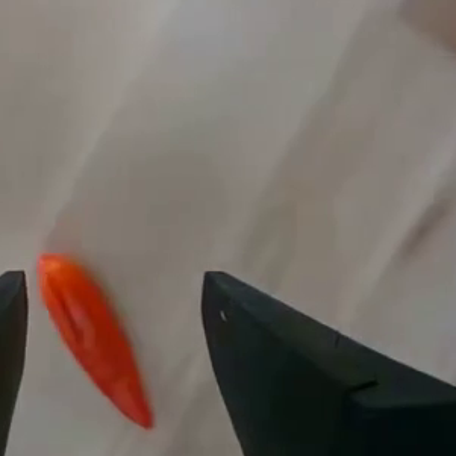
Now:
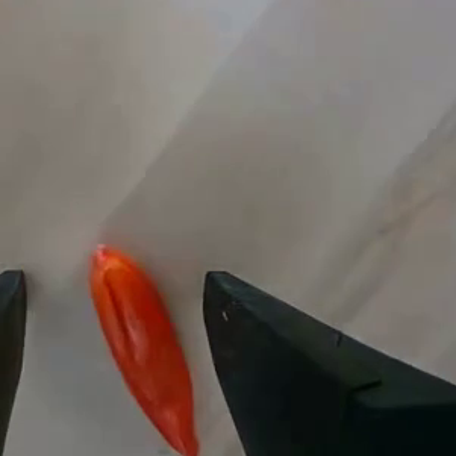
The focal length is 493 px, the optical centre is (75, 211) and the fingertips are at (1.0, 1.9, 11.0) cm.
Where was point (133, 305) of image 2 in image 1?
[75, 299]
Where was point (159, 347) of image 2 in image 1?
[105, 333]
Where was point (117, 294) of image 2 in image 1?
[60, 291]
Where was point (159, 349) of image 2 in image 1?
[105, 334]
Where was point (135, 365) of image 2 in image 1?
[85, 350]
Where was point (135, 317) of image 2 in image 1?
[79, 309]
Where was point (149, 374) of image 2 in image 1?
[99, 357]
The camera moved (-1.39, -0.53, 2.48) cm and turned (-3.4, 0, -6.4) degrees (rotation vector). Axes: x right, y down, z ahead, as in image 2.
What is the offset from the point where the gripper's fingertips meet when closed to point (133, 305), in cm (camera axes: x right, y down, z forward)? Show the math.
Match in image 1: (75, 299)
Lens distortion: small
Corrected for the turn = (75, 299) rotated by (3.4, 0, 6.4) degrees = (67, 269)
Parallax in x = 67 - 133 = -66 px
Pixels from centre = 67 - 75 = -8 px
Depth = (focal length · move right - pixels from centre · move ahead) / parallax = (493 · (-1.39) - (-8) · 2.48) / (-66) = (-685.27 - (-19.84)) / (-66) = -665.43 / (-66) = 10.1 cm
Right of the camera = (x - centre x) · depth / focal length = (133 - 75) · 10.1 / 493 = 1.2 cm
Down from the camera = (y - centre y) · depth / focal length = (305 - 211) · 10.1 / 493 = 1.9 cm
Offset = (right, down, depth) - fingertips = (1.2, 1.9, 10.1) - (1.0, 1.9, 11.0) = (0.2, 0.0, -0.9) cm
Is that point where the fingertips would close? yes
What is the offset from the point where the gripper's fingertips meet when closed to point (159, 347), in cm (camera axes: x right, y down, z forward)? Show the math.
Match in image 1: (105, 333)
Lens distortion: small
Corrected for the turn = (105, 333) rotated by (3.4, 0, 6.4) degrees = (93, 305)
Parallax in x = 93 - 159 = -66 px
Pixels from centre = 93 - 75 = 18 px
Depth = (focal length · move right - pixels from centre · move ahead) / parallax = (493 · (-1.39) - 18 · 2.48) / (-66) = (-685.27 - 44.64) / (-66) = -729.91 / (-66) = 11.1 cm
Right of the camera = (x - centre x) · depth / focal length = (159 - 75) · 11.1 / 493 = 1.9 cm
Down from the camera = (y - centre y) · depth / focal length = (347 - 211) · 11.1 / 493 = 3.1 cm
Offset = (right, down, depth) - fingertips = (1.9, 3.1, 11.1) - (1.0, 1.9, 11.0) = (0.9, 1.2, 0.1) cm
Is that point where the fingertips would close? maybe
